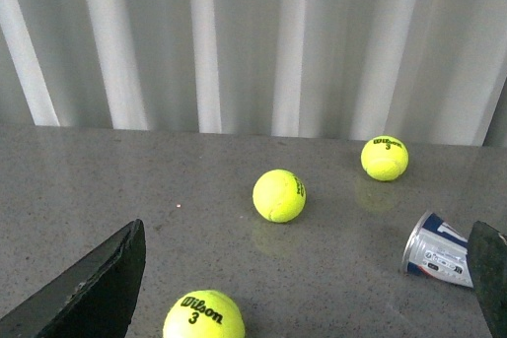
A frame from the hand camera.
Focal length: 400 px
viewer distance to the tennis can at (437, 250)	38.9 cm.
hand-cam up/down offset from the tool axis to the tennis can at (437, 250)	20.8 cm down.
